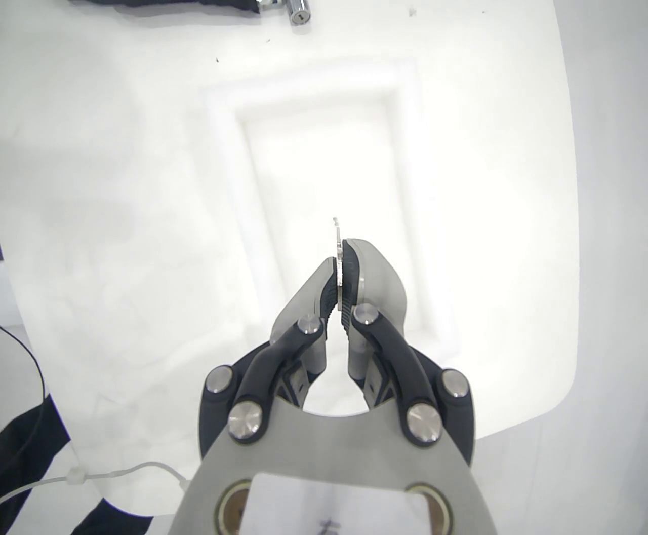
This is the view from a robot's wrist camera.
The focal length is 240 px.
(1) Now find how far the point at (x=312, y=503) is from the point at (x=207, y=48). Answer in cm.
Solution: roughly 28.8 centimeters
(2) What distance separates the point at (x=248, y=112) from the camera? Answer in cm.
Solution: roughly 17.8 centimeters
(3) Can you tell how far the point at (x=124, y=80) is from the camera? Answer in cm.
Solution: roughly 18.8 centimeters
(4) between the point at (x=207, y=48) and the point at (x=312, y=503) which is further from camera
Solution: the point at (x=207, y=48)
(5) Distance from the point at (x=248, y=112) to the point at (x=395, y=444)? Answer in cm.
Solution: roughly 20.8 centimeters
